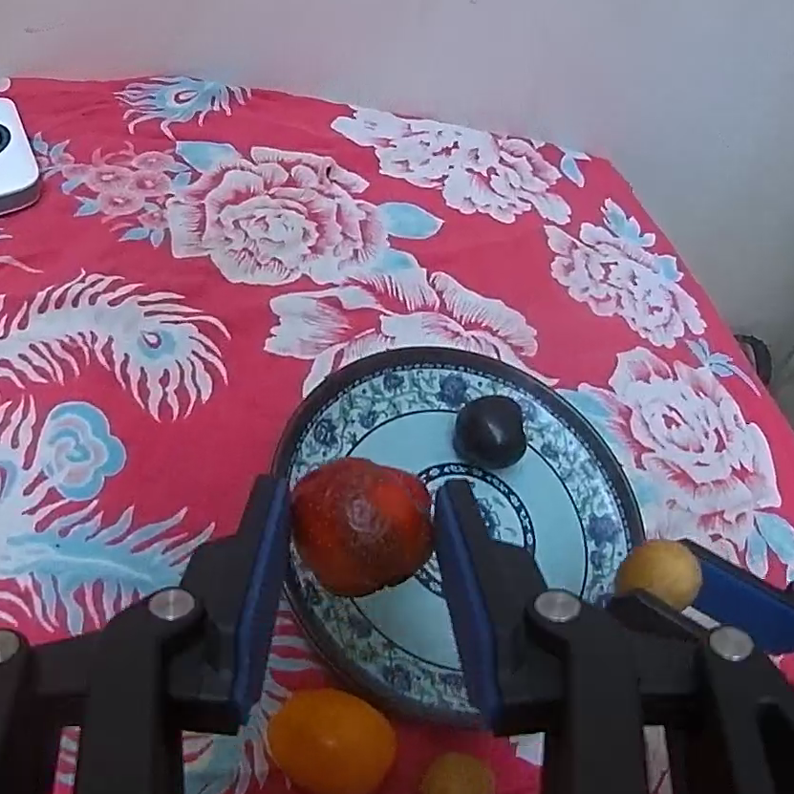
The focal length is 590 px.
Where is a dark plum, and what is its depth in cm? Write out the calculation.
Position in the image: (489, 432)
Edges: (490, 396), (490, 470)
Size in pixels = 470 - 396 = 74 px
True size ≈ 2.8 cm
Depth = focal length × true size / size in pixels = 590 × 2.8 / 74 = 22.3 cm
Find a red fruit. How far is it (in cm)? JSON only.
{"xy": [363, 527], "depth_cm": 11.2}
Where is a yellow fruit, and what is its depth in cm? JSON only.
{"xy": [456, 787], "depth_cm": 12.7}
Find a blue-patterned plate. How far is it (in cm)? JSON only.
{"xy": [583, 456], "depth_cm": 23.0}
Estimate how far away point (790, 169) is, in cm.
51.8
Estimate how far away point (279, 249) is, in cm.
27.3
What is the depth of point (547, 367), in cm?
27.4
